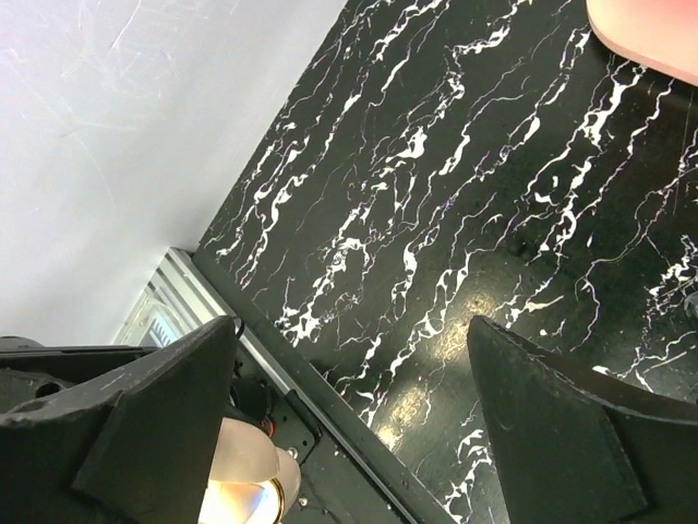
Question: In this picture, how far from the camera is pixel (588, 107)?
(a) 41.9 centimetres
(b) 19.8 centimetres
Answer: (a)

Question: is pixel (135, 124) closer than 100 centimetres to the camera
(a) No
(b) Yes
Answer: (b)

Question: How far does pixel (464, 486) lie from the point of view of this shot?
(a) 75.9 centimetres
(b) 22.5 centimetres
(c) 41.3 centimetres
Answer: (c)

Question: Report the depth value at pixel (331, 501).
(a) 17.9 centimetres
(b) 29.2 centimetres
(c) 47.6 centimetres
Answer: (c)

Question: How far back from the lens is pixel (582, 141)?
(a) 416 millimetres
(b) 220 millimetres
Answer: (a)

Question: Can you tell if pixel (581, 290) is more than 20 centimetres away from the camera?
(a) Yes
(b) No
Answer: (a)

